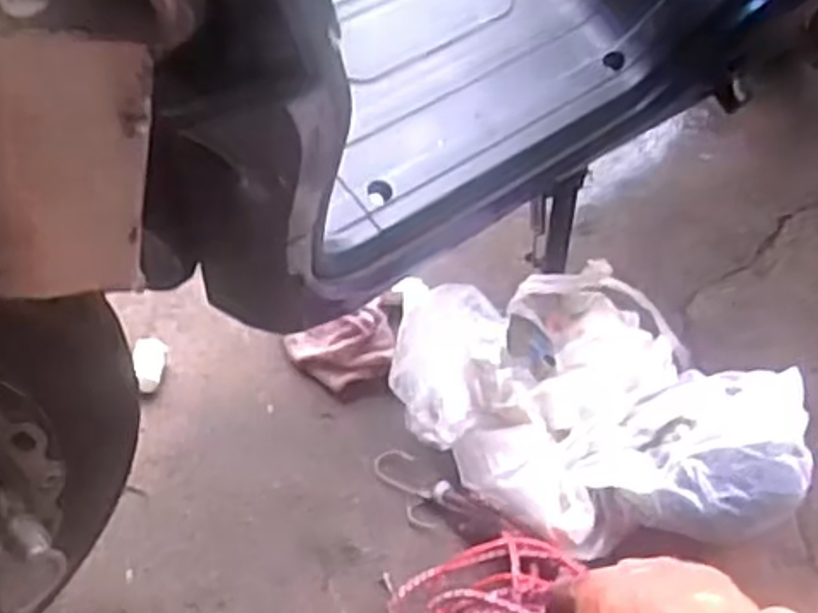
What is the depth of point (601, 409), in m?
0.695
